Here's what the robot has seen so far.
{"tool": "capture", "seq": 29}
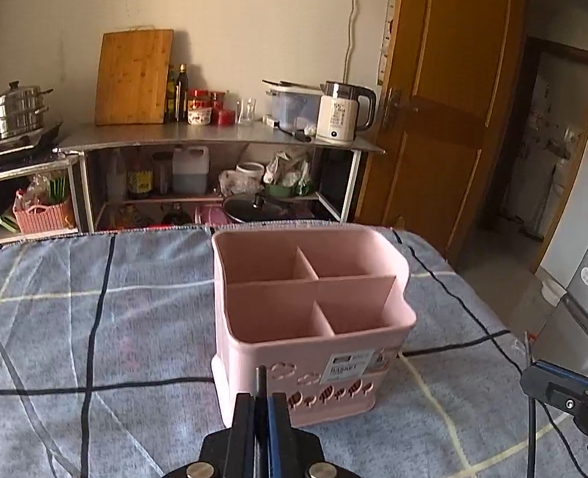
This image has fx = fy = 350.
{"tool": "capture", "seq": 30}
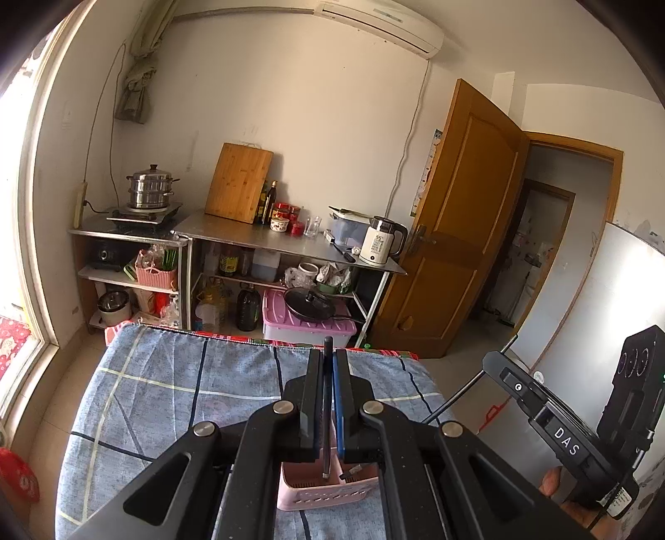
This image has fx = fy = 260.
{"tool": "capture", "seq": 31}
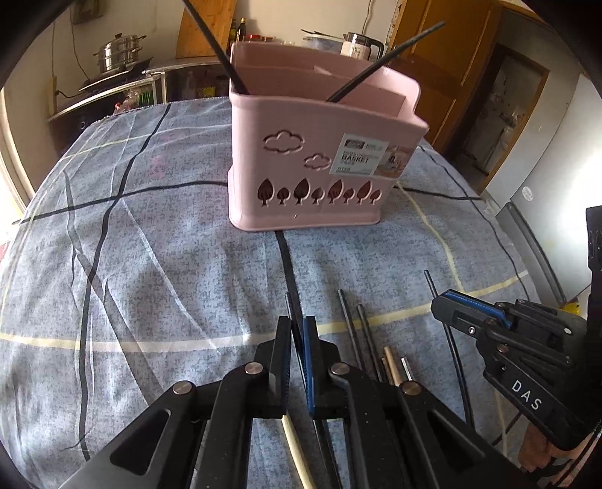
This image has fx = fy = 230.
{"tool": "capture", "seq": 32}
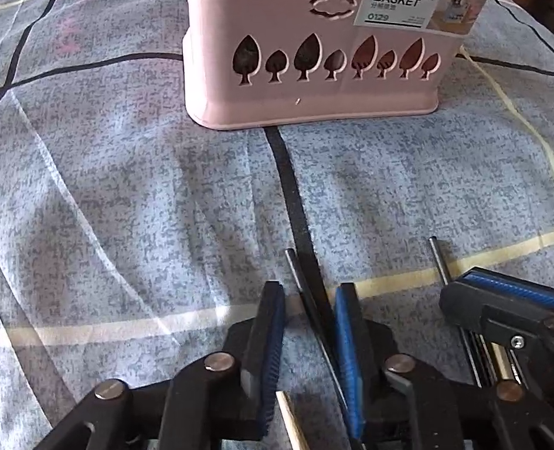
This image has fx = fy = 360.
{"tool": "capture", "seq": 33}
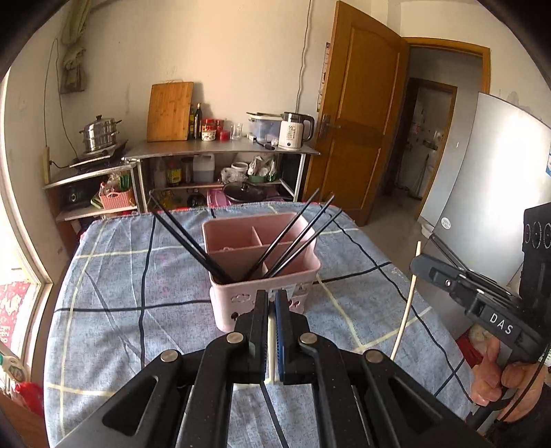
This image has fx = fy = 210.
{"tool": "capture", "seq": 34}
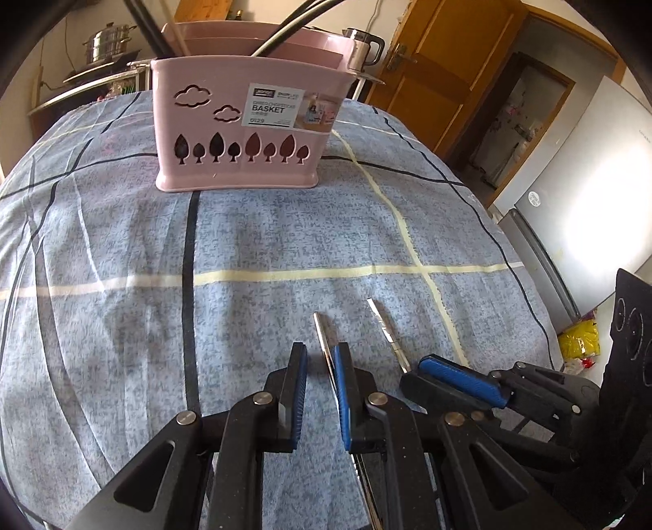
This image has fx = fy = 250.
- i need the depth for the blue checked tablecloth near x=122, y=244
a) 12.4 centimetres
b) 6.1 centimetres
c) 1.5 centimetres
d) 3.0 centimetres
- a)
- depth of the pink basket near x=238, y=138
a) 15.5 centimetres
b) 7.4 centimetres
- a)
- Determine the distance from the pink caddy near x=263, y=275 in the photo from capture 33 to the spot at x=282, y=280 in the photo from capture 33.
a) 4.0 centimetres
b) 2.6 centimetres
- b)
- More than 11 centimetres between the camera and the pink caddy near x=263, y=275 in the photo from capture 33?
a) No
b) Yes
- b)
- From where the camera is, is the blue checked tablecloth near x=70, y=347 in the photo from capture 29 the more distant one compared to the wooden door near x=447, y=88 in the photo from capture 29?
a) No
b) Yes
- a)
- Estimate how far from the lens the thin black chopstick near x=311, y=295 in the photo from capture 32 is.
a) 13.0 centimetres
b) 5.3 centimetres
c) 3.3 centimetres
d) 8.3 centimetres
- a)
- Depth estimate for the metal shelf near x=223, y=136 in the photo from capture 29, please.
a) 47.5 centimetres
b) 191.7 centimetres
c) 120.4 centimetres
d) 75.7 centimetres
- c)
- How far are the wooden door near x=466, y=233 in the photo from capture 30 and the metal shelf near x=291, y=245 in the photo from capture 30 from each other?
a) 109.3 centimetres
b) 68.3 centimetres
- a)
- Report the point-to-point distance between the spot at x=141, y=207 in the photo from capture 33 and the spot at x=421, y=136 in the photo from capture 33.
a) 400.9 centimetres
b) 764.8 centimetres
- a)
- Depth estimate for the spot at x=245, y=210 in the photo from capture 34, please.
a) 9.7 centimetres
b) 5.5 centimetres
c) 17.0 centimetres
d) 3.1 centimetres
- c)
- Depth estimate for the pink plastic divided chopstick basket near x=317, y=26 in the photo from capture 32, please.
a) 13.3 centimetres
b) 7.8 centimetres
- a)
